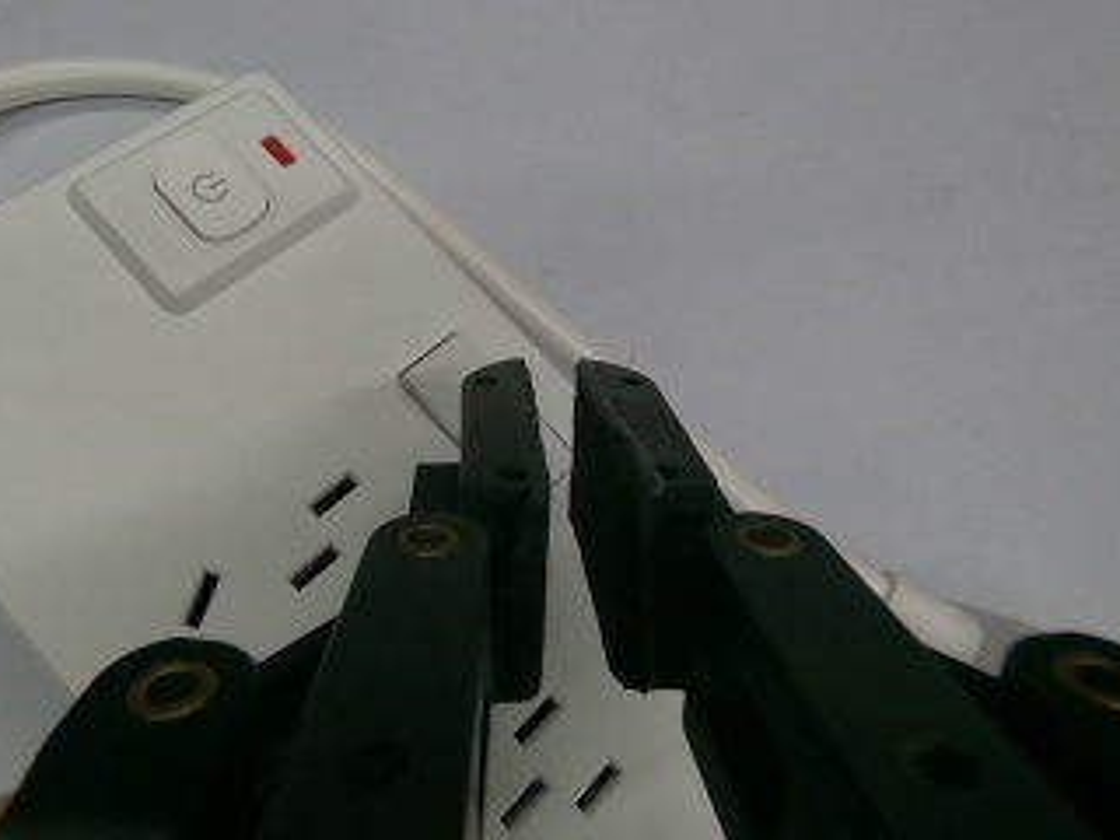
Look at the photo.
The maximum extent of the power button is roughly 0.02 m.
